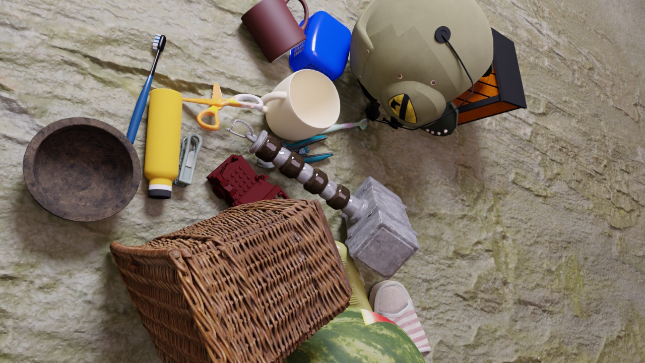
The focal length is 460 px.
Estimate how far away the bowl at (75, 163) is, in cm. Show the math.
Edge pixels: (22, 169), (140, 169)
Physical size across the view ≈ 14.0 cm
Size in the image = 140 - 22 = 118 px
Depth = focal length · physical size / size in the image = 460 · 14.0 / 118 = 54.6 cm
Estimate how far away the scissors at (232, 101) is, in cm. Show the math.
Edge pixels: (199, 125), (260, 98)
Physical size across the view ≈ 9.5 cm
Size in the image = √((260 - 199)² + (125 - 98)²) = 67 px
Depth = focal length · physical size / size in the image = 460 · 9.5 / 67 = 65.2 cm
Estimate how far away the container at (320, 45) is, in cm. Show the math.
Edge pixels: (325, 11), (310, 69)
Physical size across the view ≈ 10.5 cm
Size in the image = √((325 - 310)² + (69 - 11)²) = 60 px
Depth = focal length · physical size / size in the image = 460 · 10.5 / 60 = 80.5 cm
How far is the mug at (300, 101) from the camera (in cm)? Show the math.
Edge pixels: (261, 99), (339, 99)
Physical size across the view ≈ 12.2 cm
Size in the image = 339 - 261 = 78 px
Depth = focal length · physical size / size in the image = 460 · 12.2 / 78 = 71.9 cm
